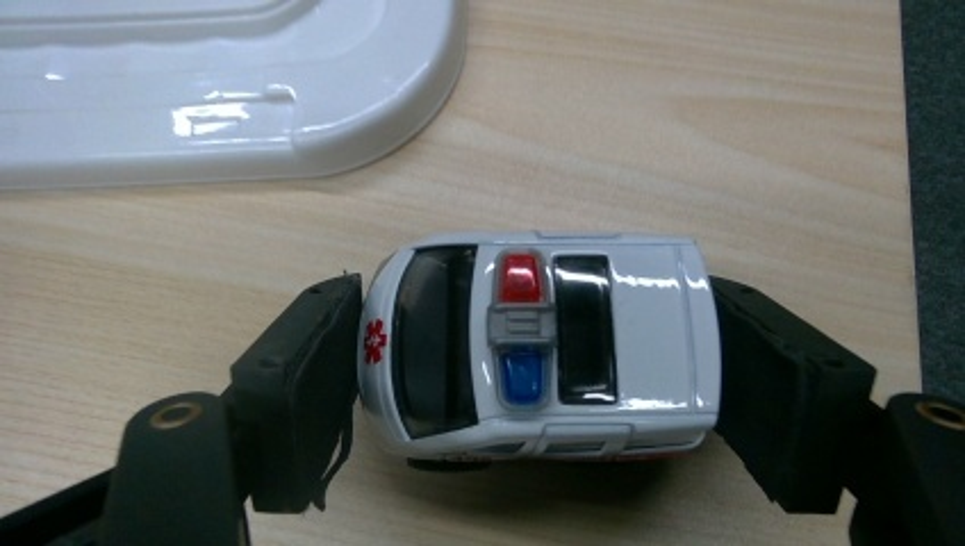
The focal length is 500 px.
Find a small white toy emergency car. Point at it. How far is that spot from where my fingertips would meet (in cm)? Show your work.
Where the fingertips would meet: pixel (520, 301), depth: about 11.2 cm
Small white toy emergency car: pixel (540, 344), depth: about 6.9 cm
Forward = object depth - fingertip depth = 6.9 - 11.2 = -4.3 cm
Right of the fingertips: about -0.1 cm
Down from the fingertips: about 0.4 cm
Total distance = sqrt(forward^2 + right^2 + down^2) = sqrt((-4.3)^2 + (-0.1)^2 + 0.4^2) = 4.3 cm
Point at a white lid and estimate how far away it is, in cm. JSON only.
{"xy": [176, 89], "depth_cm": 12.2}
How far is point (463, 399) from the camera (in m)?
0.072
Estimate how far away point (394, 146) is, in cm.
12.3
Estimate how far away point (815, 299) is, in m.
0.112
